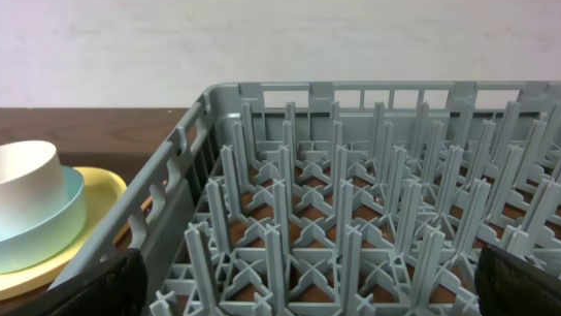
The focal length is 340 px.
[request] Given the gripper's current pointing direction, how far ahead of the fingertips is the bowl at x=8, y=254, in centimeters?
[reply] 14.5 cm
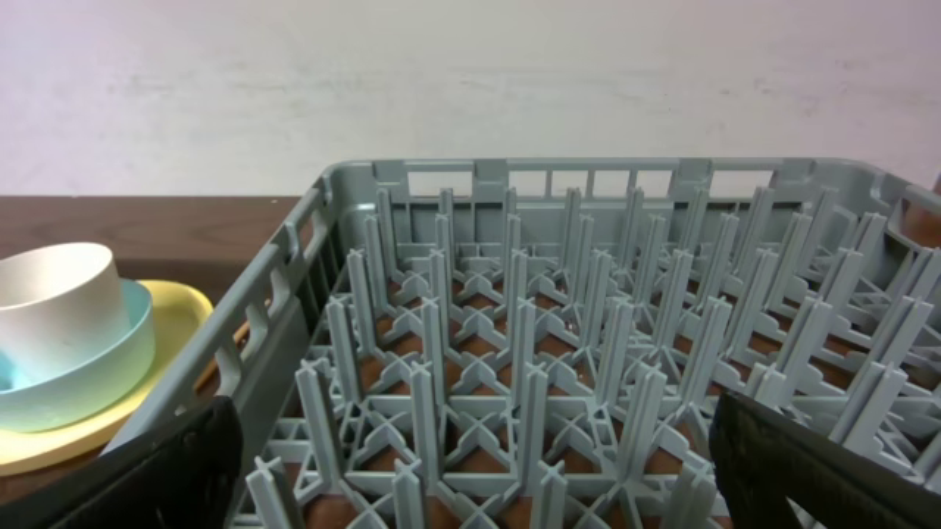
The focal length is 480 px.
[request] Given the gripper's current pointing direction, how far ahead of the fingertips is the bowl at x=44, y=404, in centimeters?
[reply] 14.5 cm
